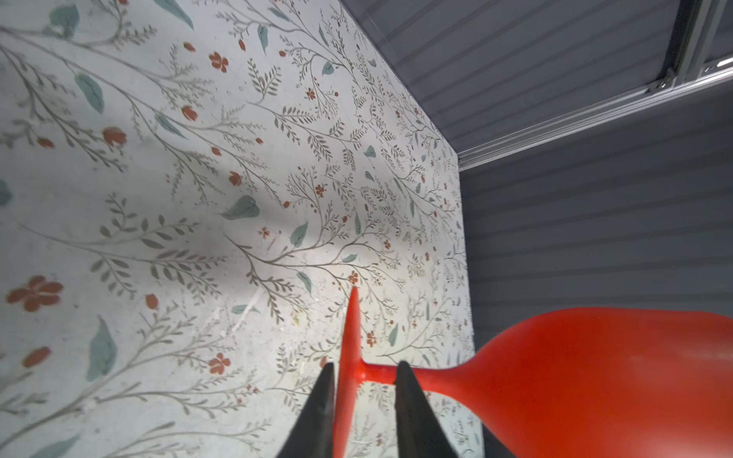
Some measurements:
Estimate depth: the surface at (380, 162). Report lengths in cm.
Around 41.7 centimetres

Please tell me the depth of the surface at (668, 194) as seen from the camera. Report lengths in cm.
Around 51.4 centimetres

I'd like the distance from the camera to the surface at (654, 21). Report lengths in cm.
Around 45.1 centimetres

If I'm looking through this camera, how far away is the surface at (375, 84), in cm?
Around 44.8 centimetres

